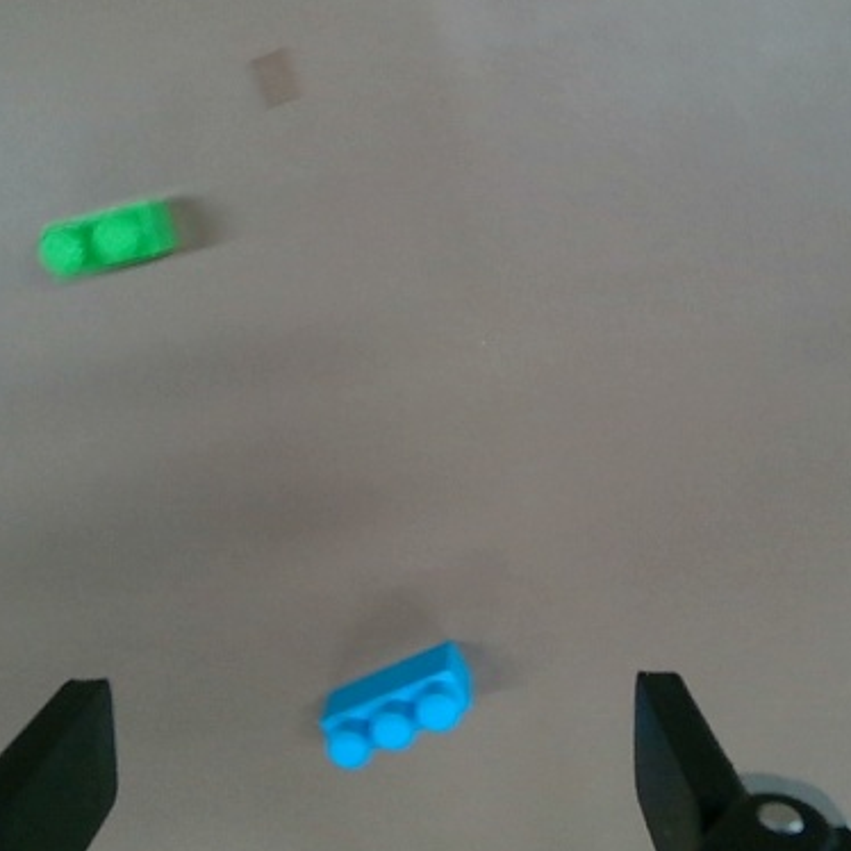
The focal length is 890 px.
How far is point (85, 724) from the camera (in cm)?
13.7
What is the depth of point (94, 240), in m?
0.496
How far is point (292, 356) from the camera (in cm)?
55.7
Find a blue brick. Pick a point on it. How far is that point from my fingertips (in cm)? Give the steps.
Where the fingertips would meet: at (379, 691), depth ≈ 16.4 cm
Blue brick: at (394, 701), depth ≈ 56.7 cm
Ahead = object depth - fingertip depth = 56.7 - 16.4 = 40.3 cm
Right of the fingertips ≈ -1.6 cm
Down from the fingertips ≈ 15.9 cm
Straight-line distance = sqrt(ahead^2 + right^2 + down^2) = sqrt(40.3^2 + (-1.6)^2 + 15.9^2) = 43.4 cm
